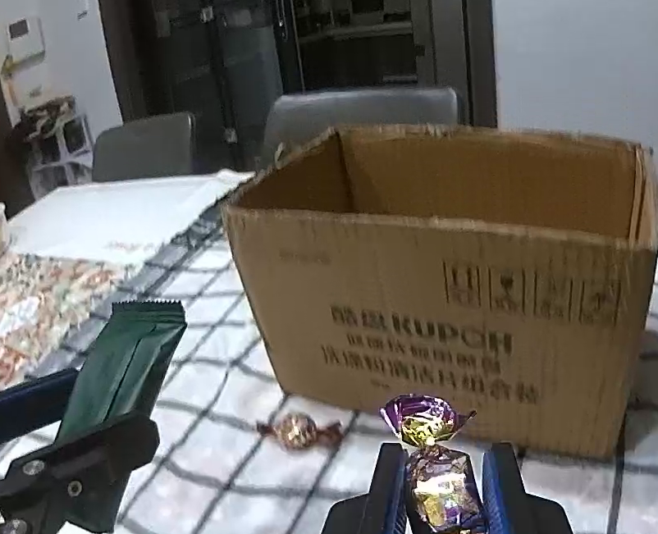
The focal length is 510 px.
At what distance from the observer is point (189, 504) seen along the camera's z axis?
0.295 metres

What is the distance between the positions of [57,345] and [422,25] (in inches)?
59.24

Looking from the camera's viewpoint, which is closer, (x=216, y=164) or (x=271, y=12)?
(x=271, y=12)

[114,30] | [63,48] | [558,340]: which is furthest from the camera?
[63,48]

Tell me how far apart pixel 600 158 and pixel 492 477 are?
0.889 ft

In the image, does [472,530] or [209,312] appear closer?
[472,530]

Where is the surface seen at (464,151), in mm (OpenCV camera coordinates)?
(93, -83, 344)

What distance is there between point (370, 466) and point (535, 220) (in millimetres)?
207

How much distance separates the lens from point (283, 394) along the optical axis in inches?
14.47

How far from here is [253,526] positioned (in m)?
0.272

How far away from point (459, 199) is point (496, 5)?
3.620ft

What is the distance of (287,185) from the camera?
34.6cm

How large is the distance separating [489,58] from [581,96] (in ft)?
0.902

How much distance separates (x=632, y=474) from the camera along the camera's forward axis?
0.236 meters

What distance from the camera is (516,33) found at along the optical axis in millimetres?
1198

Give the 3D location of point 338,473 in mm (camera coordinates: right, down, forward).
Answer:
(2, 126, 294)

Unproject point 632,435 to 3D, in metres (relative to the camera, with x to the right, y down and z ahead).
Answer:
(0.185, 0.104, 0.260)

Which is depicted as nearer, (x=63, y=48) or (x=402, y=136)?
(x=402, y=136)

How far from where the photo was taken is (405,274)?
243mm

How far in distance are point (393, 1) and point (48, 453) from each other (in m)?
3.967

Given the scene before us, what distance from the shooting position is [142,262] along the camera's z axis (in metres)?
0.638

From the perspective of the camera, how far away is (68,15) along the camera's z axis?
189.5cm

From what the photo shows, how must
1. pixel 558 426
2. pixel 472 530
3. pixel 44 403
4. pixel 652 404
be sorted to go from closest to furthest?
1. pixel 472 530
2. pixel 44 403
3. pixel 558 426
4. pixel 652 404
